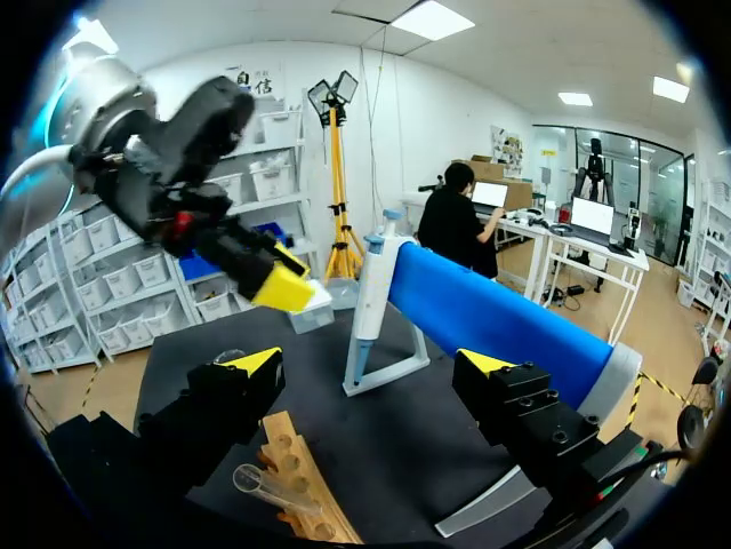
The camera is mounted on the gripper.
**Question:** Depth to the surface at (402, 161), please. (Unit: metres)
**Answer:** about 2.65 m

**Question:** What depth would a depth sensor at the camera report for the surface at (219, 331) (metres)?
**Answer:** about 0.54 m

**Question:** Relative to the camera, is the surface at (446, 430) nearer than the surface at (243, 183)? Return a boolean.
**Answer:** true

**Question:** Where along the depth axis is the surface at (385, 70), counting from the camera (metres)?
**Answer:** about 2.14 m

**Question:** depth of the surface at (171, 260)
(Unit: metres)
**Answer:** about 1.33 m

**Question:** Find the distance between the surface at (374, 178) and the camera. (Unit: metres)
**Answer:** about 2.52 m

